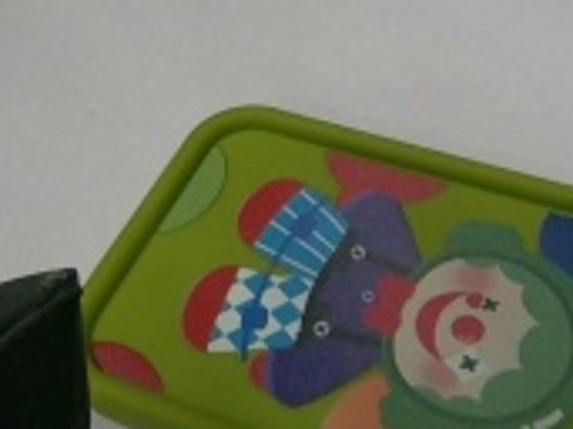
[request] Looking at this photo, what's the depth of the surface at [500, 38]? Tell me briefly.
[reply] 7.5 inches, roughly.
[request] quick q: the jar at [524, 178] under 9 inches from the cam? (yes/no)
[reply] I can't tell, because I don't see any jar.
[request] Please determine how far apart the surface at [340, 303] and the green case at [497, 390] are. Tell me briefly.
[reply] Around 1.3 inches.
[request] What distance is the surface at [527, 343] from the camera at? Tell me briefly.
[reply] 5.0 inches or so.
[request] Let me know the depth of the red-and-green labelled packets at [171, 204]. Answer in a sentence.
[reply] I don't see any red-and-green labelled packets in this image.
